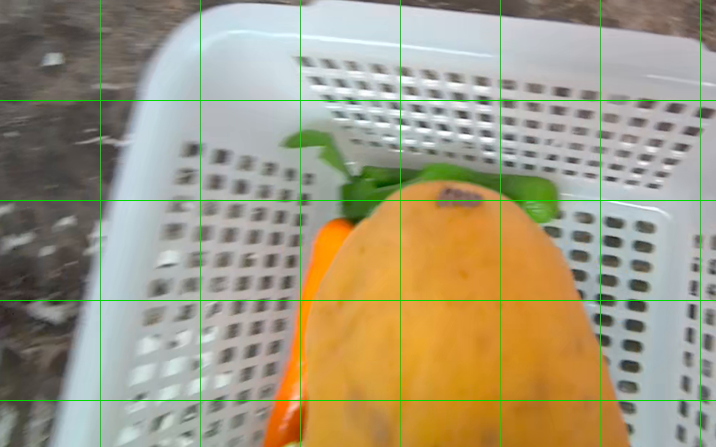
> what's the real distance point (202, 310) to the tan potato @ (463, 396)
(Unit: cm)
19.3
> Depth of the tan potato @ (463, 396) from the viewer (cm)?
5.8
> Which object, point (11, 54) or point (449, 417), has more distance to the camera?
point (11, 54)
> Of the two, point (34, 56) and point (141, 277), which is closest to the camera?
point (141, 277)
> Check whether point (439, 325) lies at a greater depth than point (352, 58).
No
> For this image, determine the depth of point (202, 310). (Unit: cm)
23.5
